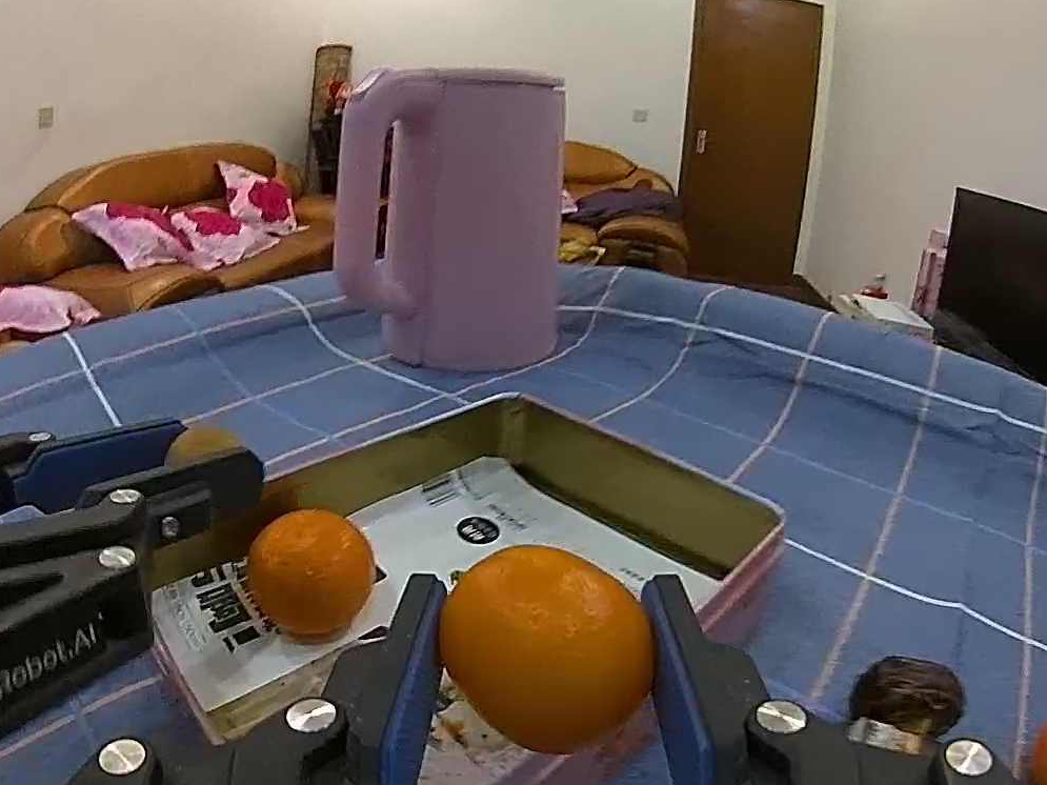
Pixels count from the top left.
The estimated width of the orange at (545, 643) is 3.3cm.
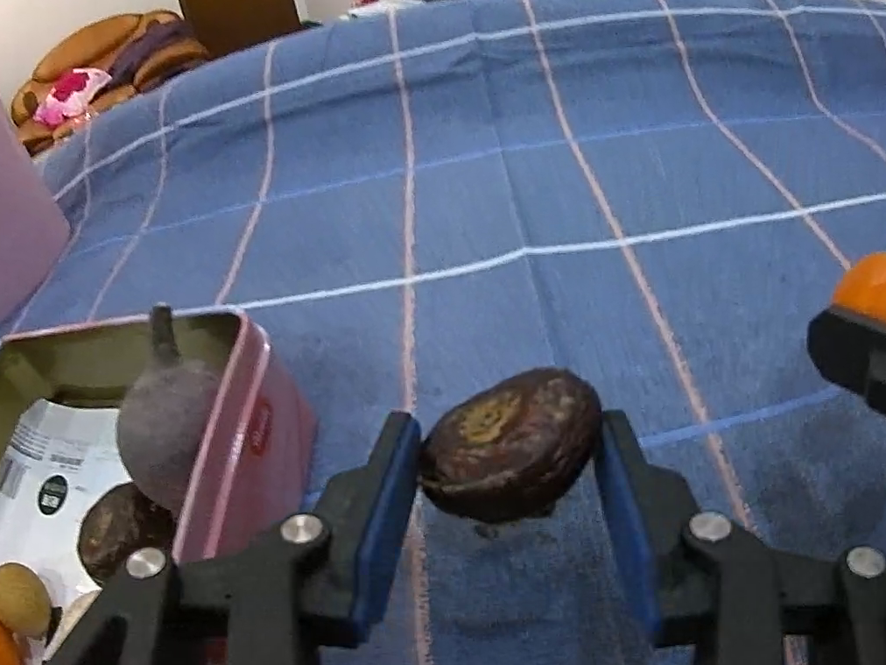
The estimated width of the dark brown round fruit at (509, 452) is 4.0cm.
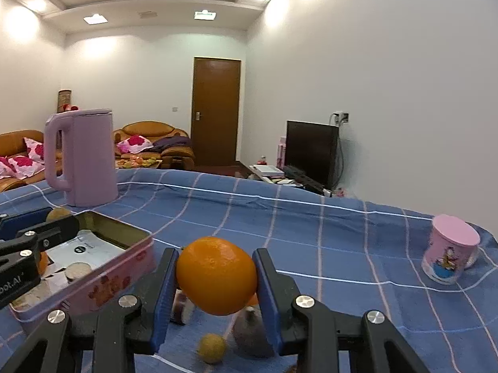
The estimated width of the large orange at (216, 273) is 3.7cm.
